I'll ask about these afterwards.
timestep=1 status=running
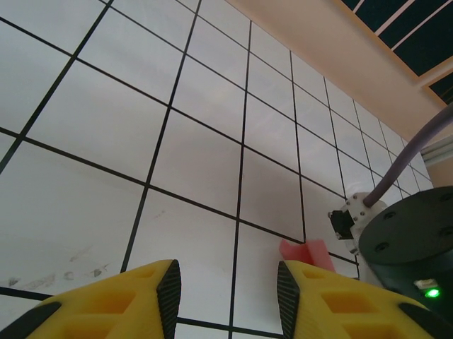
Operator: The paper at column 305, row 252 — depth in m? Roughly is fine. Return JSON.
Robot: {"answer_m": 0.32}
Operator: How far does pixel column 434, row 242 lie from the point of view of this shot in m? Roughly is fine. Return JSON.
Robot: {"answer_m": 0.11}
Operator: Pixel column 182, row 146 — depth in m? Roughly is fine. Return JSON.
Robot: {"answer_m": 0.29}
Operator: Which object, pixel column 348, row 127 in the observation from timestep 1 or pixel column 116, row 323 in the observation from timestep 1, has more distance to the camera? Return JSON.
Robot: {"answer": "pixel column 348, row 127 in the observation from timestep 1"}
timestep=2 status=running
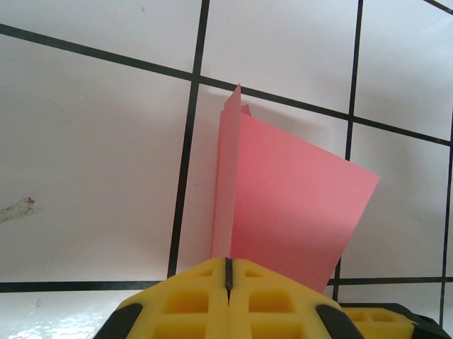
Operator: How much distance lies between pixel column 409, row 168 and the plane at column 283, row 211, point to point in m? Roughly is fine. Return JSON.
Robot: {"answer_m": 0.12}
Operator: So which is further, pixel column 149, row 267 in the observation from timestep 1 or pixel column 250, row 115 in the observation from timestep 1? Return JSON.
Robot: {"answer": "pixel column 250, row 115 in the observation from timestep 1"}
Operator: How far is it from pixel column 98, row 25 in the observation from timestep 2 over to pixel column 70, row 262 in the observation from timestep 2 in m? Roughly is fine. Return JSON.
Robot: {"answer_m": 0.10}
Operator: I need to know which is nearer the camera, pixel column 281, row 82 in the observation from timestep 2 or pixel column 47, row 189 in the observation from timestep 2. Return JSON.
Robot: {"answer": "pixel column 47, row 189 in the observation from timestep 2"}
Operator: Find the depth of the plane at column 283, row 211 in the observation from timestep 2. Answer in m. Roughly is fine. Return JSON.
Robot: {"answer_m": 0.13}
